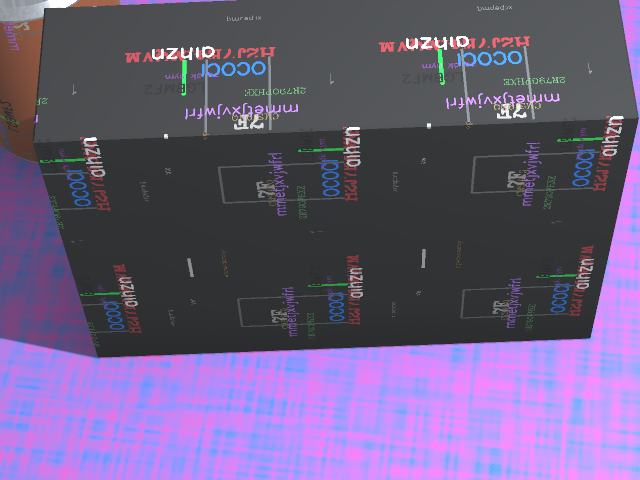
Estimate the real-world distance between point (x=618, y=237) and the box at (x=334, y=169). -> It's about 7.6 inches.
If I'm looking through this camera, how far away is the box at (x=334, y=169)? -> The box at (x=334, y=169) sits about 23.1 inches away.
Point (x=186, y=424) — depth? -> I'd estimate 26.9 inches.
